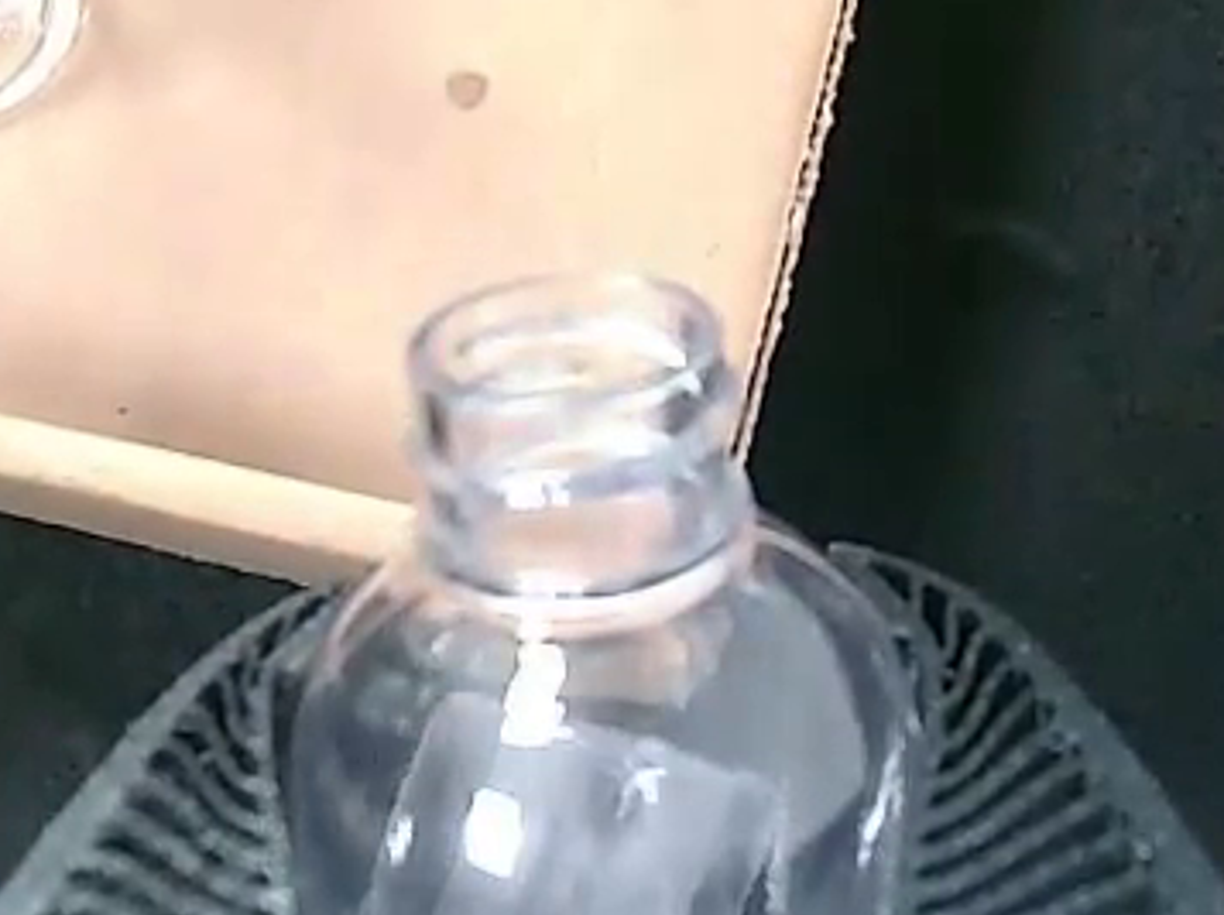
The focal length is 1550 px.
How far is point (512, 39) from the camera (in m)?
0.228
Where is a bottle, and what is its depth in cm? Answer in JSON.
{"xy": [601, 772], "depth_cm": 10.3}
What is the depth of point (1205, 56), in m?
0.226
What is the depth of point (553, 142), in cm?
22.4
